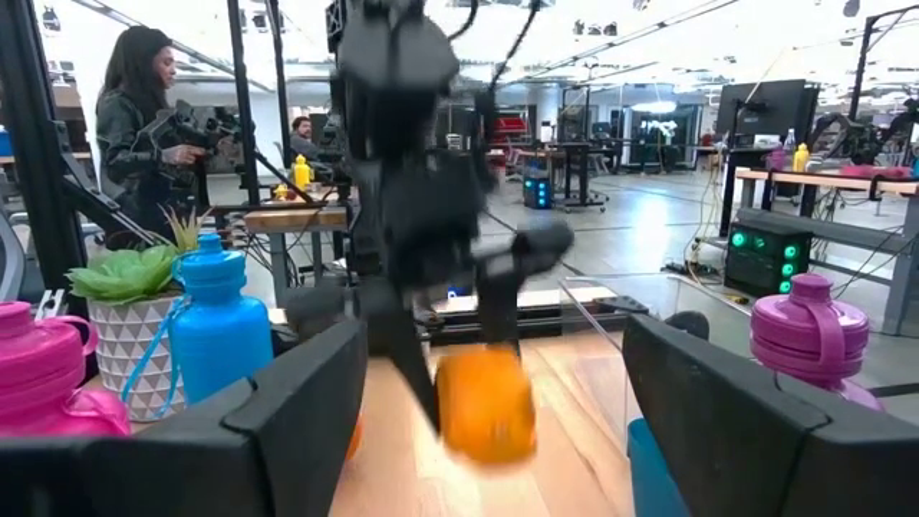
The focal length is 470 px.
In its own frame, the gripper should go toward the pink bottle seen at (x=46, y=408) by 20 cm to the left and 9 cm down.
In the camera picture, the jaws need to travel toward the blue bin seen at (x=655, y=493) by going down.
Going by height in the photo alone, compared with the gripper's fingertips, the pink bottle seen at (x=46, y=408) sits lower.
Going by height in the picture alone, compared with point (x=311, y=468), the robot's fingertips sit higher.
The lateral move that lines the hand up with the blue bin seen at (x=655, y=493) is 12 cm to the right.
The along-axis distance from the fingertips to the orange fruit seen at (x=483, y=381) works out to 10 cm.
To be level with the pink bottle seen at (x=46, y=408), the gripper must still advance 8 cm.
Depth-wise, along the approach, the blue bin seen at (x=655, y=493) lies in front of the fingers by 13 cm.
